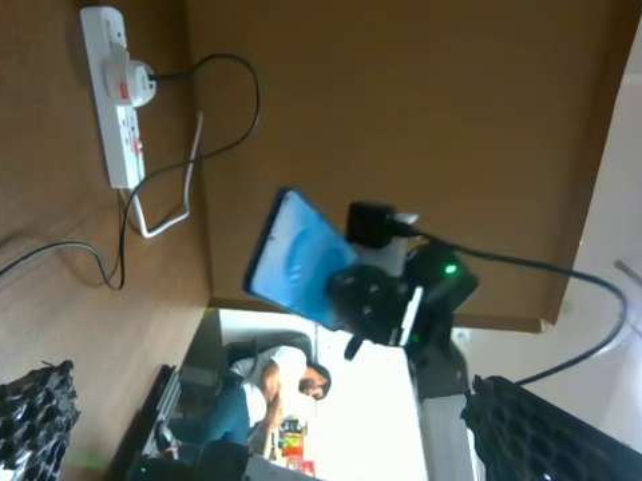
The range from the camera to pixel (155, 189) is 66.7 centimetres.
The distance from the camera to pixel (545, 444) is 7.3 centimetres.
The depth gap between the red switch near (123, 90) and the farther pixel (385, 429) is 266.5 centimetres.
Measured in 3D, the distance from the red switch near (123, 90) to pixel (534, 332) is 98.1 centimetres.
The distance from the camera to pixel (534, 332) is 103.5 centimetres.
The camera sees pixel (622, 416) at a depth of 292.5 centimetres.
